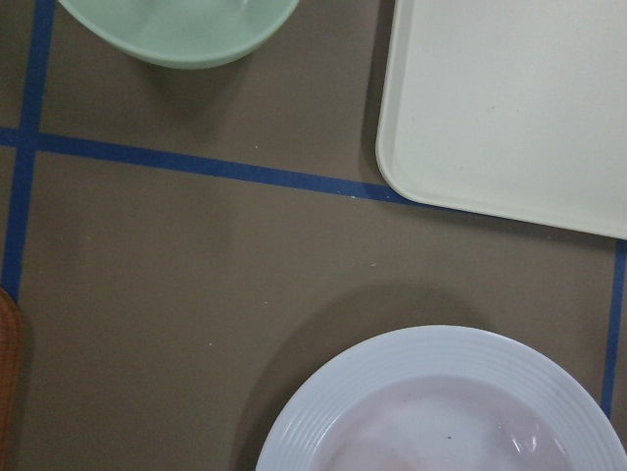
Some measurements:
> Determine whether the spot at x=193, y=62 is positioned farther from the camera than the spot at x=201, y=296.
No.
> Determine whether the spot at x=379, y=406 is positioned farther from the camera than the spot at x=522, y=308.
No.
> Determine whether the spot at x=567, y=183 is positioned farther from the camera than the spot at x=134, y=267.
Yes.
